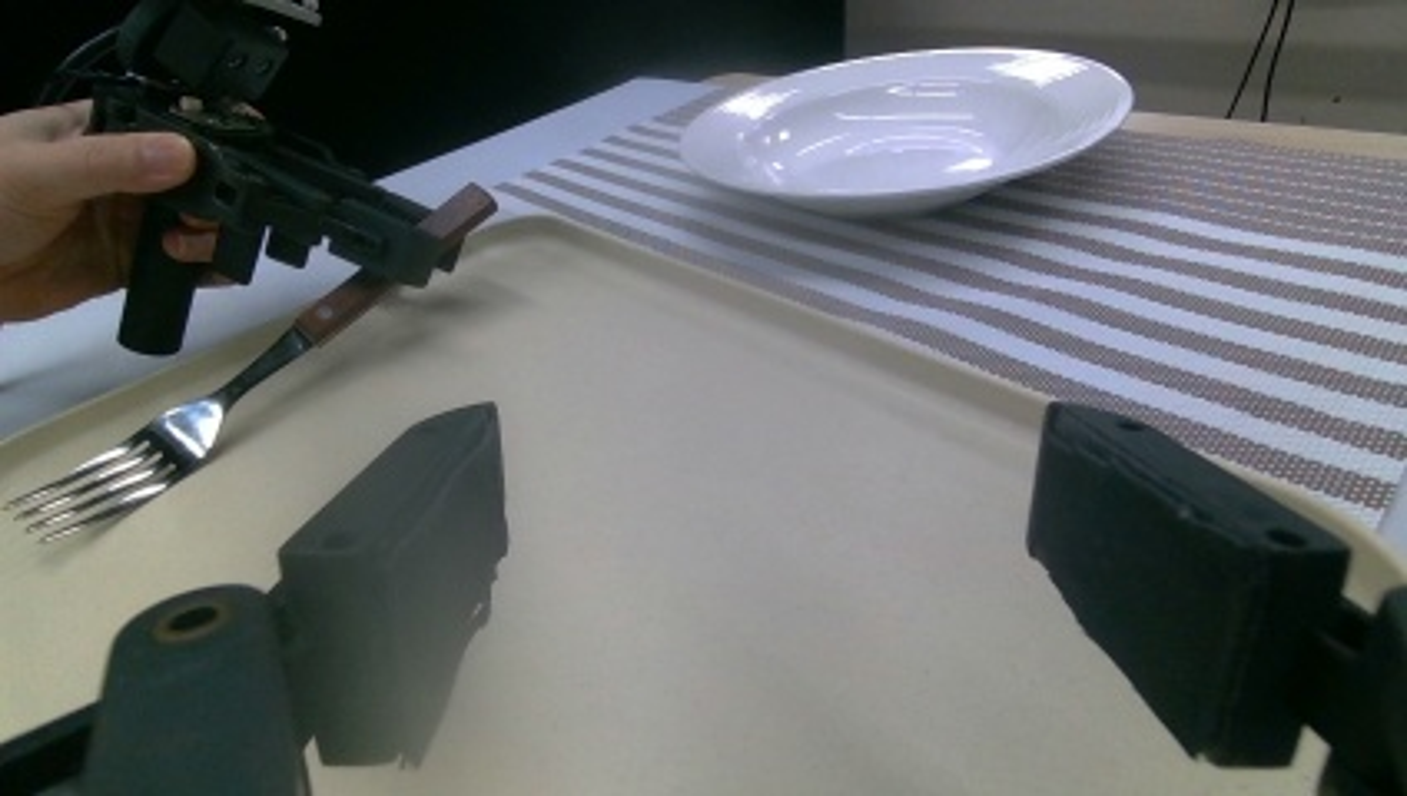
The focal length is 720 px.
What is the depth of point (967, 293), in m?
0.27
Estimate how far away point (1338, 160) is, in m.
0.31
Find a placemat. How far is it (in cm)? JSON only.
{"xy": [1169, 283], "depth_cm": 25.7}
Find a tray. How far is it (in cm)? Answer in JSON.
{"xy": [784, 625], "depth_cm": 16.9}
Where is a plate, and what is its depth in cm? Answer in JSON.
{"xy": [871, 137], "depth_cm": 40.2}
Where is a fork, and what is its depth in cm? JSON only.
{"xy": [131, 472], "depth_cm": 26.1}
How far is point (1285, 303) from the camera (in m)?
0.24
